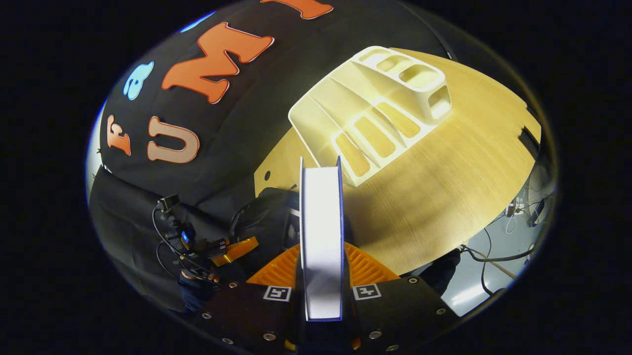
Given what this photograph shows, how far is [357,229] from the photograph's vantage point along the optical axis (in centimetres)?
36.0

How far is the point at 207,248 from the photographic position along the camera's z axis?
0.25 meters

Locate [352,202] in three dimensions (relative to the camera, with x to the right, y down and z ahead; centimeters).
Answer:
(8.8, 5.7, 39.2)

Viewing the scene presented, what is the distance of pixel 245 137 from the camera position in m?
0.65

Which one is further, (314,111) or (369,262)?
(314,111)

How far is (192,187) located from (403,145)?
3.548ft

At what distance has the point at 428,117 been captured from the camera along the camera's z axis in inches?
9.49

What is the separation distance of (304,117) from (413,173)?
12.43 inches

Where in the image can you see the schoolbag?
(266, 217)

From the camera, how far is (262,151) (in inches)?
30.16

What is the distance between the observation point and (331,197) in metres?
0.11

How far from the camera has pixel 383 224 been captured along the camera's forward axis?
31.8cm

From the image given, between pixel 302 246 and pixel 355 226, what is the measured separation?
29.1 centimetres

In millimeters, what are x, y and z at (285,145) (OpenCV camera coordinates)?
(-149, -195, 710)

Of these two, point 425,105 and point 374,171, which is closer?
point 425,105

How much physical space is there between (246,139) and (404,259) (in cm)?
76.2

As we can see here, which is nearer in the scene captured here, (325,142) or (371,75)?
(371,75)

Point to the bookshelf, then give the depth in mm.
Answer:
(370, 113), 411 mm

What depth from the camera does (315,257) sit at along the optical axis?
9.9 cm
